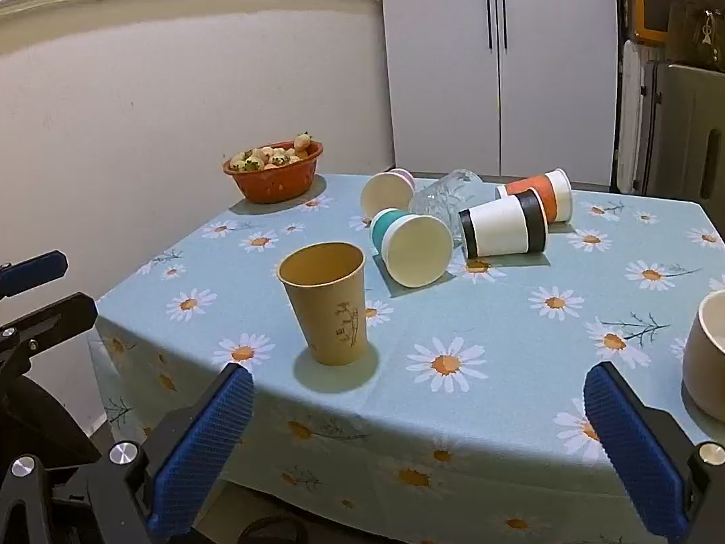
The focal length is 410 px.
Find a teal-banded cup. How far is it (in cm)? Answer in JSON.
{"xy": [415, 246], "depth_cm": 41.5}
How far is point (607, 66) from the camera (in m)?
1.419
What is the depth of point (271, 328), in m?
0.382
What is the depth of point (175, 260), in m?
0.523
